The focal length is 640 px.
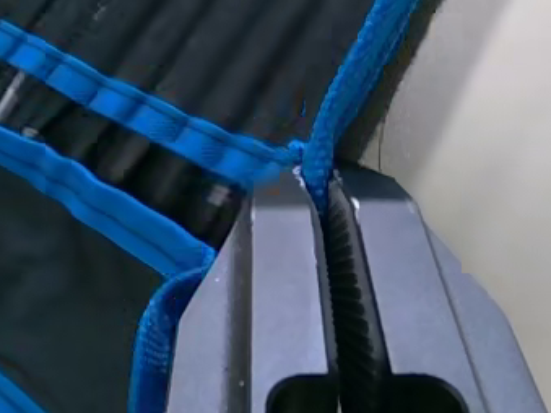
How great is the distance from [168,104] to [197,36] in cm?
2.4

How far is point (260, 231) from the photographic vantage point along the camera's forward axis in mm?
73

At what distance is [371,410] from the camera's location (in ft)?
0.21

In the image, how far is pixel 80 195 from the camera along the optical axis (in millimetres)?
174

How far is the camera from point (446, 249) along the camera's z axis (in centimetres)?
7.2

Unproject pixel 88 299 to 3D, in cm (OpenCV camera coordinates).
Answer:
(-4.9, 2.4, 16.7)

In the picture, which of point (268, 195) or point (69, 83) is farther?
point (69, 83)

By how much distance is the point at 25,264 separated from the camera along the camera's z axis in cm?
17.7

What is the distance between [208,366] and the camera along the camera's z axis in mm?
62

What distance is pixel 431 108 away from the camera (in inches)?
6.65

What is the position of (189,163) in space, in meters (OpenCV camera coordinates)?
(-0.022, -0.011, 0.164)

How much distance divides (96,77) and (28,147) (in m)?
0.03

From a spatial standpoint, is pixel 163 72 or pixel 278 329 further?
pixel 163 72

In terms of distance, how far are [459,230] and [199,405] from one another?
0.11 metres

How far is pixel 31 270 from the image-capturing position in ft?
0.58

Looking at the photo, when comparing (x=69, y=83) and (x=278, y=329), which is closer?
(x=278, y=329)

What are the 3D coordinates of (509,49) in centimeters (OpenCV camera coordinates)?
(6.3, -4.2, 16.9)

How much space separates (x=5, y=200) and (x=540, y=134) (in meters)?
0.15

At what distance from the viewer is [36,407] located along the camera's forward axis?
164mm

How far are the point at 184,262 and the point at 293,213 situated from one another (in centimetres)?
8.6

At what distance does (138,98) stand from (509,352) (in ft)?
0.44
